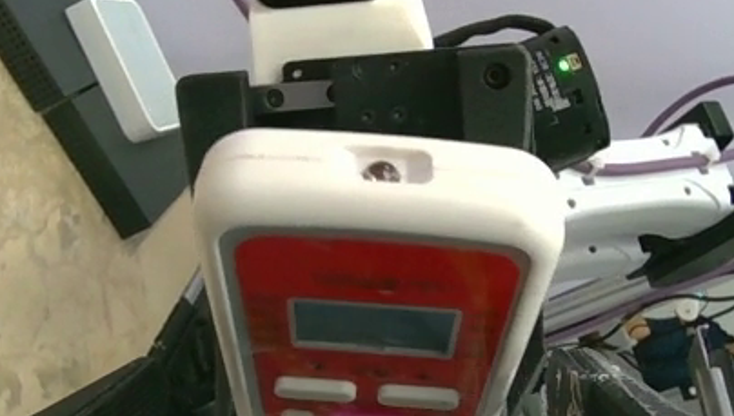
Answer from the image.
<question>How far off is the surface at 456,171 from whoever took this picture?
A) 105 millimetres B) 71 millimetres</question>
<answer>A</answer>
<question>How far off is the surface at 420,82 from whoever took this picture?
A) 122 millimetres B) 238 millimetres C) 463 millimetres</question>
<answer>B</answer>
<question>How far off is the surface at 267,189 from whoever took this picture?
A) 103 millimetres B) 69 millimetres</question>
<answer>A</answer>
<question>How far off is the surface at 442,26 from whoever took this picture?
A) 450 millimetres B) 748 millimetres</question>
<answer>B</answer>
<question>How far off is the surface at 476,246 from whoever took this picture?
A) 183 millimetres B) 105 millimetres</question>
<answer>B</answer>
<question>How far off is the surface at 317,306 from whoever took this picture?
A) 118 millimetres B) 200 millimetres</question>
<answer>A</answer>
